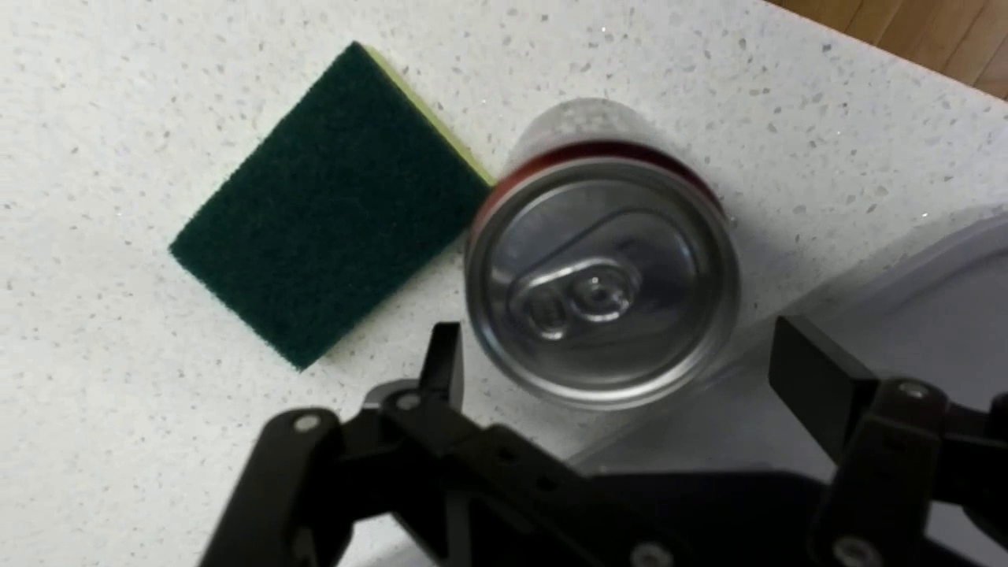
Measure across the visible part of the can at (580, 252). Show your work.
Physical span ≈ 5.7 cm
Edge pixels: (504, 175), (699, 371)
Span in pixels = √((699 - 504)² + (371 - 175)²) = 276 px
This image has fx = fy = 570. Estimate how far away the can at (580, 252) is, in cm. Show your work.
Distance from the camera = focal length · physical span / span in pixels = 570 · 5.7 / 276 = 11.8 cm
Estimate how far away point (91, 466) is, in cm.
28.5
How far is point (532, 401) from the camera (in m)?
0.247
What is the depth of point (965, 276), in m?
0.206
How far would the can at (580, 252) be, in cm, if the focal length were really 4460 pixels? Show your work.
Distance from the camera = focal length · physical span / span in pixels = 4460 · 5.7 / 276 = 92.1 cm
